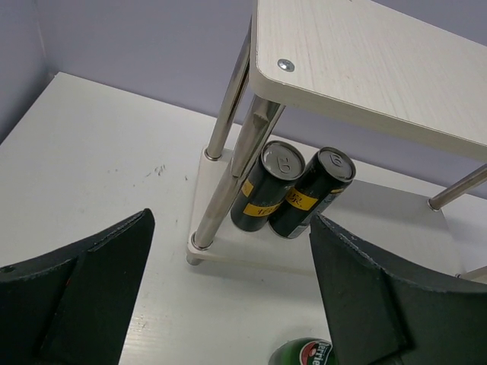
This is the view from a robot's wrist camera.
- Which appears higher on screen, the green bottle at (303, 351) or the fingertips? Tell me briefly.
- In the camera image, the fingertips appear higher than the green bottle at (303, 351).
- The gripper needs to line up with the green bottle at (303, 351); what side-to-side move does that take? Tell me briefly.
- 76 mm right.
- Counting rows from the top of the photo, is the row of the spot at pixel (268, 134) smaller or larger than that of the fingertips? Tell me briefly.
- The row number is smaller for the spot at pixel (268, 134).
